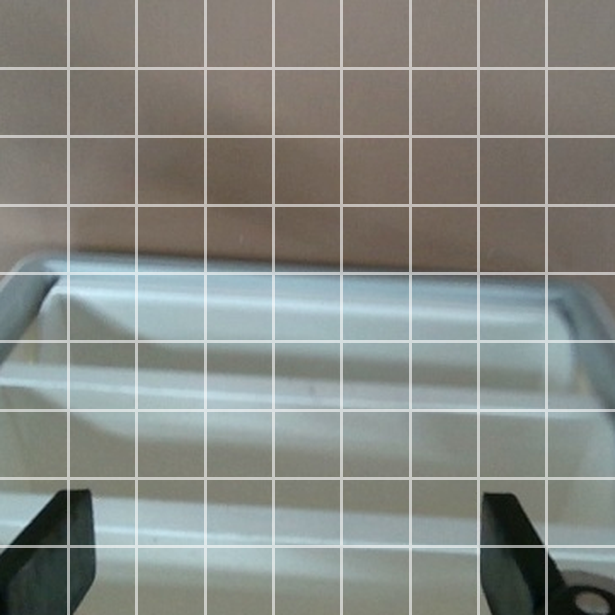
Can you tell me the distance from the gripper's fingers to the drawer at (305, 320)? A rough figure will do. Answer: 0.16 m
